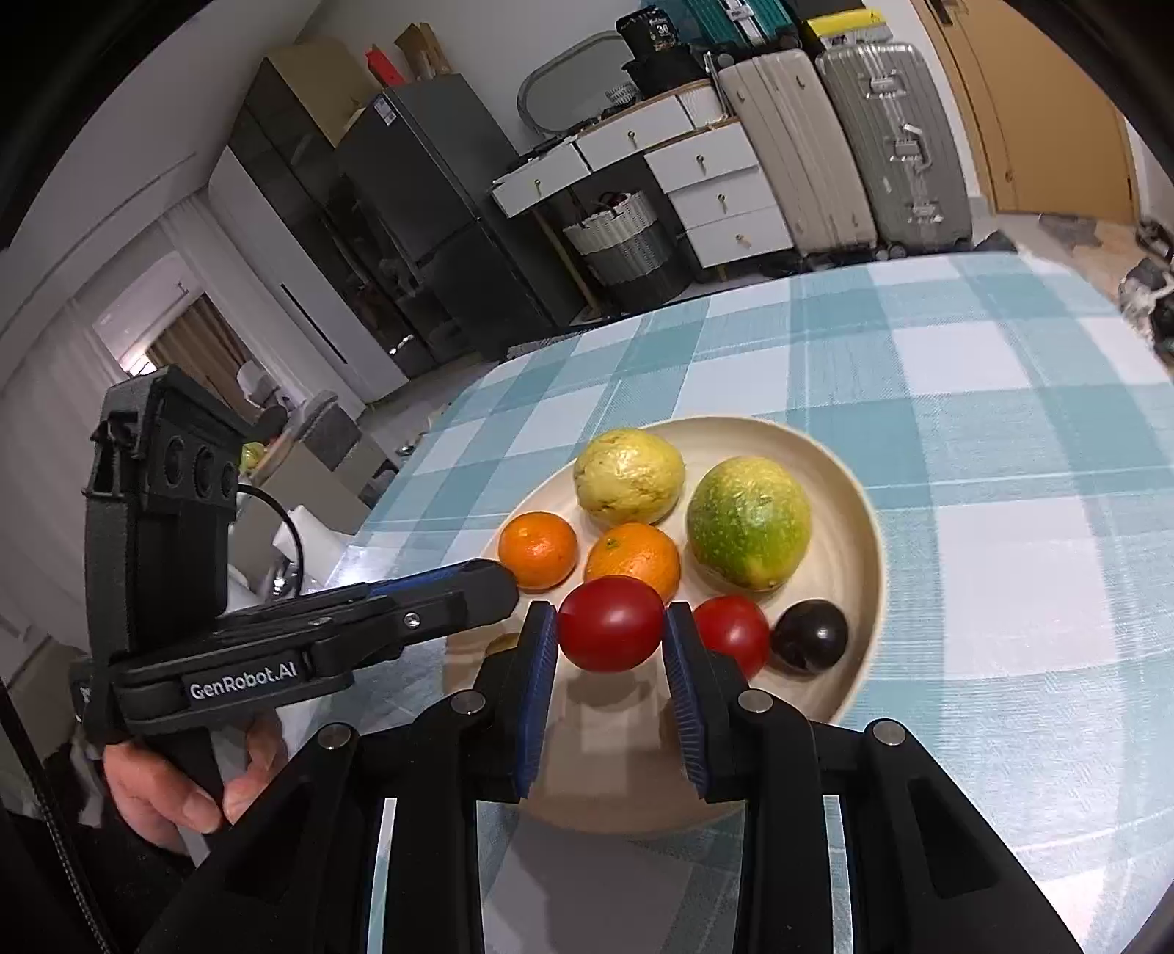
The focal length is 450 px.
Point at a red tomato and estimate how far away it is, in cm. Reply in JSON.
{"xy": [613, 617], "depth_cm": 11.8}
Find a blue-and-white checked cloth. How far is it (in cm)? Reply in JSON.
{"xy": [931, 343], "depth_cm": 21.0}
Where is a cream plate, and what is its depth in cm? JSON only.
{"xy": [613, 773], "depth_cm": 14.8}
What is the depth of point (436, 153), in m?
1.282
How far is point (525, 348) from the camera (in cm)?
193.2
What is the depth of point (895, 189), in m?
0.880
